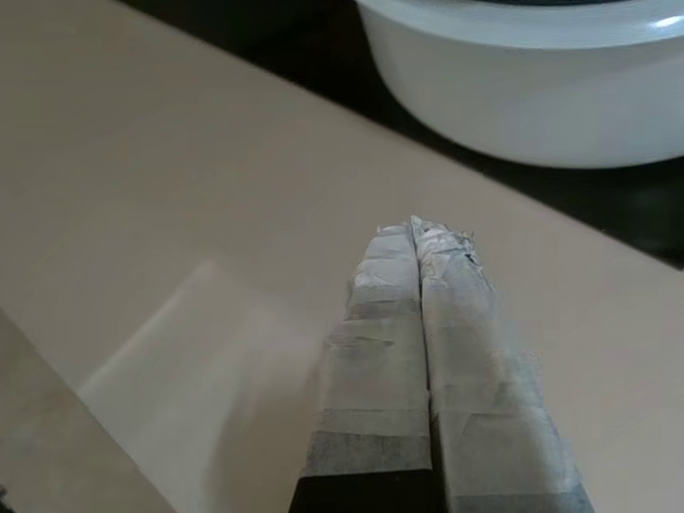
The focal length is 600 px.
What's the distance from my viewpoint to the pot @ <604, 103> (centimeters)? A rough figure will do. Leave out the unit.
31
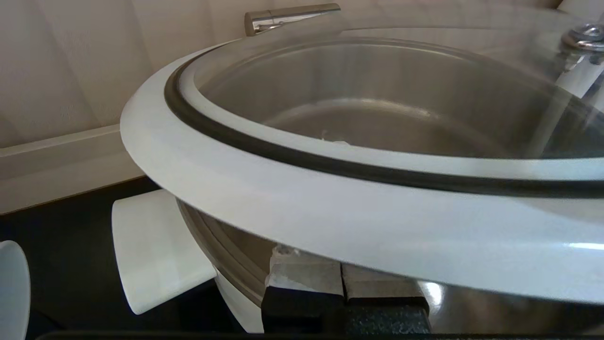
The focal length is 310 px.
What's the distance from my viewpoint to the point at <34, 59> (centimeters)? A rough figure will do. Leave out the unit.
32
